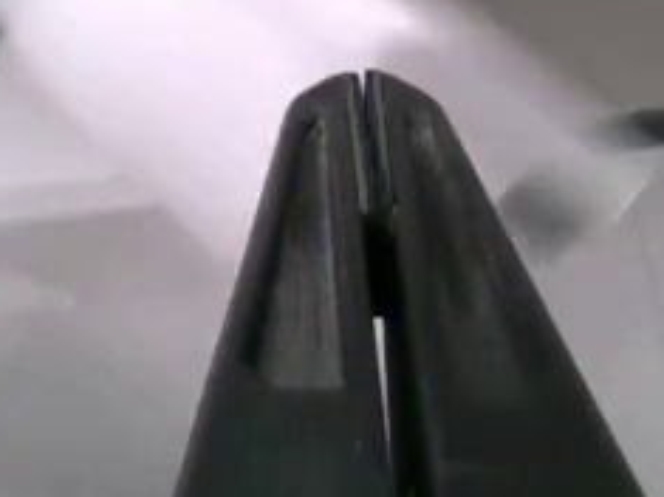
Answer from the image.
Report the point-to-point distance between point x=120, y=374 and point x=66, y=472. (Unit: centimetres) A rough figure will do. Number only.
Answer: 12
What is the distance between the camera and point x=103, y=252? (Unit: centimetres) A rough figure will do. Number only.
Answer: 100
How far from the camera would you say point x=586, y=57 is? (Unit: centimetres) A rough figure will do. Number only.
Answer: 68
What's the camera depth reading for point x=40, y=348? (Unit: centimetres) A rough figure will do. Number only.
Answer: 99
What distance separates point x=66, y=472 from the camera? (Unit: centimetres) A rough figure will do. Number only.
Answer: 99
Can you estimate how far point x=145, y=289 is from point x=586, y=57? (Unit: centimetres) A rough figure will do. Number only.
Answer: 54
